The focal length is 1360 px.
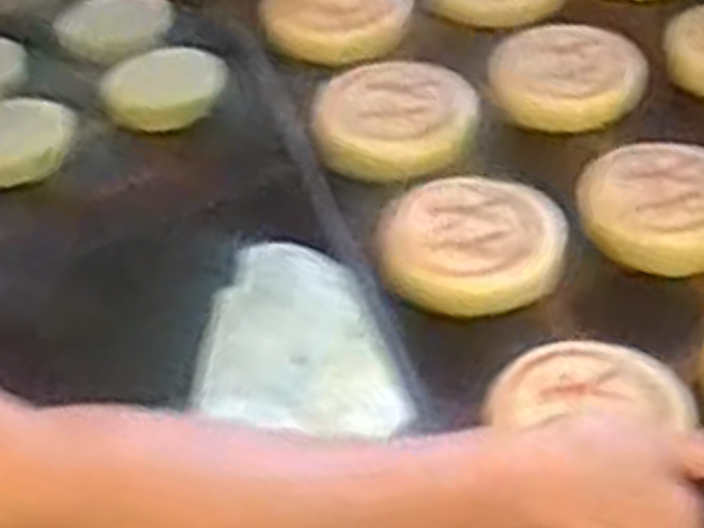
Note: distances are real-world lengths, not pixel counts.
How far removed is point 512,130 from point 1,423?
0.536m

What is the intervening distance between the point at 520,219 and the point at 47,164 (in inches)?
19.77

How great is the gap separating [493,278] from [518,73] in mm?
203

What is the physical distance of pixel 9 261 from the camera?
110.6cm

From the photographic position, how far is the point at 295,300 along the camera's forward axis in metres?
1.106

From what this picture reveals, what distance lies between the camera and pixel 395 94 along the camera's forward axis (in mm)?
872

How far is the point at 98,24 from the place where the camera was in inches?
51.13

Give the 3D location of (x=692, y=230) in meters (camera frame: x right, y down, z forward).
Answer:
(0.199, -0.020, 0.780)

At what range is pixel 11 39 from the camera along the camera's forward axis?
126.3cm

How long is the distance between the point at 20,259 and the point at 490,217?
464 mm

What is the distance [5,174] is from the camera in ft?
3.752

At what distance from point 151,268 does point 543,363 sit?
0.478 m

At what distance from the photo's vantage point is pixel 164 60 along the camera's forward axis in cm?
119.7

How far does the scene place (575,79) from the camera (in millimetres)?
906

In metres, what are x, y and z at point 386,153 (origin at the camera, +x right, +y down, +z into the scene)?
(0.023, -0.070, 0.861)

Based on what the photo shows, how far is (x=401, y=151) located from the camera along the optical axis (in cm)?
86.1

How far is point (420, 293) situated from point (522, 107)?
0.206 m

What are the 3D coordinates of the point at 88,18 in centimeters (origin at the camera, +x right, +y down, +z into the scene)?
(-24.4, -23.0, 130.0)
